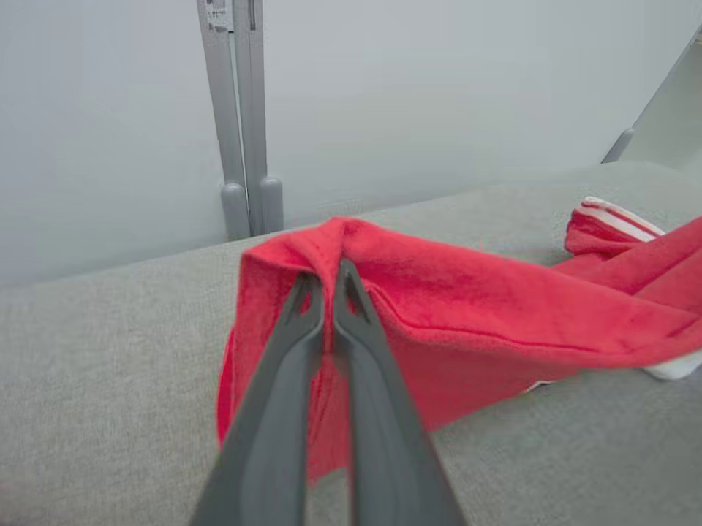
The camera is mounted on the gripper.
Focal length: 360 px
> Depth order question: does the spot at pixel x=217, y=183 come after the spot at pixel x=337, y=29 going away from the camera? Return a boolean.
true
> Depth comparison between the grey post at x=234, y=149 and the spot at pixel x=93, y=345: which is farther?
the grey post at x=234, y=149
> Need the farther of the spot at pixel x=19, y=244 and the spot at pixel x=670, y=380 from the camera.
the spot at pixel x=19, y=244
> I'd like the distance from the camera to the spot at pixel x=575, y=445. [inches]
9.2 in
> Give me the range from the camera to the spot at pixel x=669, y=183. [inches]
21.3 in
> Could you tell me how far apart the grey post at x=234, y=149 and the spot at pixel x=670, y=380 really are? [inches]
21.9 in
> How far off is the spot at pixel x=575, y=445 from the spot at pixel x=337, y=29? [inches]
20.5 in
